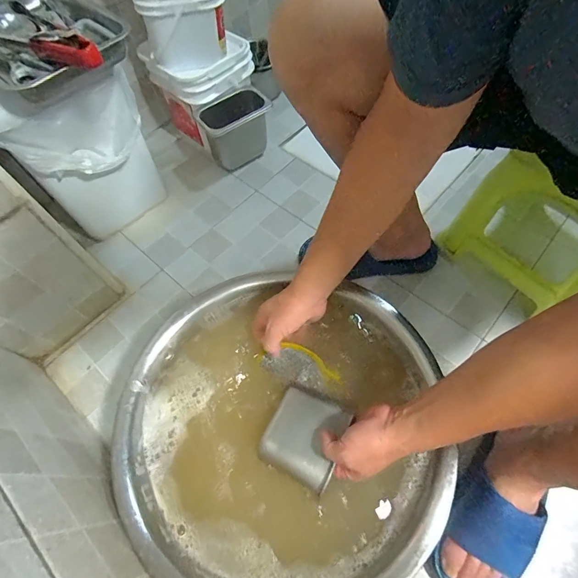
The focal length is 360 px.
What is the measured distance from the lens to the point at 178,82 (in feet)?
2.563

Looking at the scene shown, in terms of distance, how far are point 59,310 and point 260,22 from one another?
0.964 metres

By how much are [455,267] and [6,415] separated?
773mm

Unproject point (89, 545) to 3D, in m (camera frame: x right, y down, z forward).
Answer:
(-0.207, 0.266, 0.374)

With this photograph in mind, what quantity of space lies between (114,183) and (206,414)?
0.525 m

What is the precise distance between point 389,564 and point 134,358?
527 millimetres

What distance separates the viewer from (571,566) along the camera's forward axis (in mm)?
518

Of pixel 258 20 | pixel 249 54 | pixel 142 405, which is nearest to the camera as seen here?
pixel 142 405

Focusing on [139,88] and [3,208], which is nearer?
[3,208]

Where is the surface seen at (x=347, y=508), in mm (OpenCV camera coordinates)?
(75, 282, 463)

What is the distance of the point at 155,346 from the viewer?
0.565 metres

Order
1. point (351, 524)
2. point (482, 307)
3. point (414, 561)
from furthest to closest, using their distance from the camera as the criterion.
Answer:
1. point (482, 307)
2. point (351, 524)
3. point (414, 561)

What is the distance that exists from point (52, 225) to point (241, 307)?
31.7 centimetres

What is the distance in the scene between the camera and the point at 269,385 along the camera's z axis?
1.780 ft

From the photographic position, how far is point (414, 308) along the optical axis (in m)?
0.728

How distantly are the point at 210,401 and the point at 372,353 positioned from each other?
0.838ft

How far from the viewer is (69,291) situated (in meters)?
0.638

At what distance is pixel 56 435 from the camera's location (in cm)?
50.9

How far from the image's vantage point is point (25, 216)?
1.668ft

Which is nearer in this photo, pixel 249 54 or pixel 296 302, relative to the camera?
pixel 296 302

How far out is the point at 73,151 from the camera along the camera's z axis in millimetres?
630

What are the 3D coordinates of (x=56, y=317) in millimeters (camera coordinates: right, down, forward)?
(-414, 50, 641)

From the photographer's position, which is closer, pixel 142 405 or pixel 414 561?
pixel 414 561
